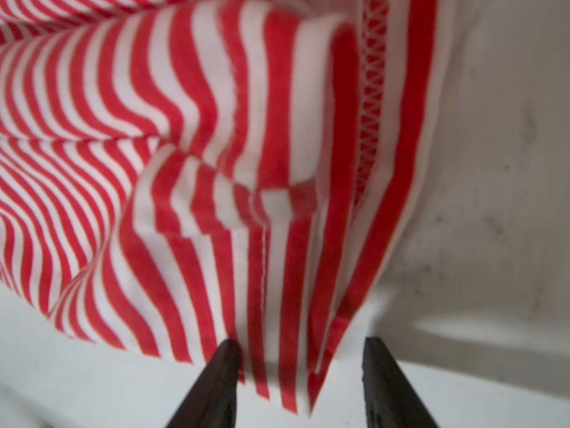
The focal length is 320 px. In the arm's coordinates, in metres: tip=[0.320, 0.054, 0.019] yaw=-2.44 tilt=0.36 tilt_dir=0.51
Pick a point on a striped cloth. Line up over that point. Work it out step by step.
Striped cloth: at (114, 131)
Spot straight below the gripper: (295, 358)
Error right in the image ≈ -0.053 m
Error up in the image ≈ 0.060 m
Image right, in the arm's axes = (cos(yaw), sin(yaw)) = (cos(-2.44), sin(-2.44)) = (-0.764, -0.645)
Image up, in the arm's axes = (-sin(yaw), cos(yaw)) = (0.645, -0.764)
Move = error right × image right + error up × image up = -0.053 × (-0.764, -0.645) + 0.060 × (0.645, -0.764) = (0.079, -0.012) m
New position = tip + move = (0.320, 0.054) + (0.079, -0.012) = (0.399, 0.042) m
Length of the move = √(0.079² + (-0.012)²) = 0.080 m
Lined up to begin with (within 0.02 m)? 0.080 ≥ 0.02, so no
